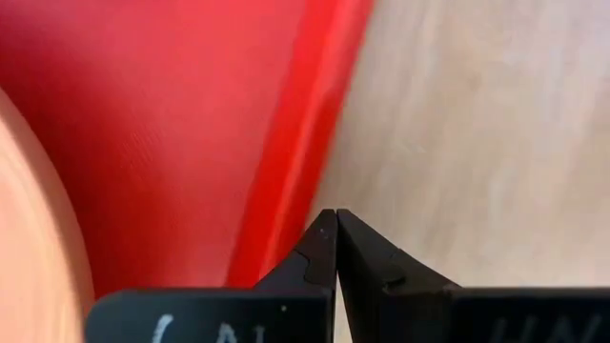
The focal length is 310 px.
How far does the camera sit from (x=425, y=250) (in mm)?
118

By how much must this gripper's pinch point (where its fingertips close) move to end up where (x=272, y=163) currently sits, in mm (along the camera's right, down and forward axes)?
(-23, -23, 3)

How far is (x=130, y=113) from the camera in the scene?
112mm

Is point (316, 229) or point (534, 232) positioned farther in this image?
point (534, 232)

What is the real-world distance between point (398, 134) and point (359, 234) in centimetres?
4.9

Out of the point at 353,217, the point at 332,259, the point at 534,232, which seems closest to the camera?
the point at 332,259

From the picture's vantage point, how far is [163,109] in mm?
112

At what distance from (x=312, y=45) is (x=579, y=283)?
0.453 ft

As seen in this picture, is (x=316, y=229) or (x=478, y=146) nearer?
(x=316, y=229)

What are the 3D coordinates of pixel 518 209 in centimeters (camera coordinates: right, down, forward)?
(8.1, 1.3, 11.8)

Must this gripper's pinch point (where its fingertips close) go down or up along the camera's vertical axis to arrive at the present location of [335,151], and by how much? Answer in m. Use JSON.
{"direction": "up", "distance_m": 0.028}

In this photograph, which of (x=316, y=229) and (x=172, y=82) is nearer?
(x=316, y=229)

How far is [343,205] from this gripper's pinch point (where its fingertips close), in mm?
12

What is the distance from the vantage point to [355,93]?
115 mm

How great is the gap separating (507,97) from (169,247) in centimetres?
14.0

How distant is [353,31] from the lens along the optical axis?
0.107 meters

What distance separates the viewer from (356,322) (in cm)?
7.8

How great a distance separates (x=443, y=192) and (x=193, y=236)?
9.7 cm

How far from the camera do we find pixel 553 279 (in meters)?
0.120

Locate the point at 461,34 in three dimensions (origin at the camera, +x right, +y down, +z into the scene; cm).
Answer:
(5.7, -5.2, 11.3)

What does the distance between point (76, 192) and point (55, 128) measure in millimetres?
25

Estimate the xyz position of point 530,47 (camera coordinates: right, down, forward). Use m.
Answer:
(0.083, -0.047, 0.113)

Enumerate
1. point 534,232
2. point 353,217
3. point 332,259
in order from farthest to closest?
point 534,232
point 353,217
point 332,259

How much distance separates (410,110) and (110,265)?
12.9 cm

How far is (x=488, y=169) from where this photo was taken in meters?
0.116

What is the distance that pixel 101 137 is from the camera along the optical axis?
0.113 metres

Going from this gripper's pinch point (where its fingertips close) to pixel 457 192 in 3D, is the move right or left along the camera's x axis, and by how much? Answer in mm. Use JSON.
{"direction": "right", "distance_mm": 47}
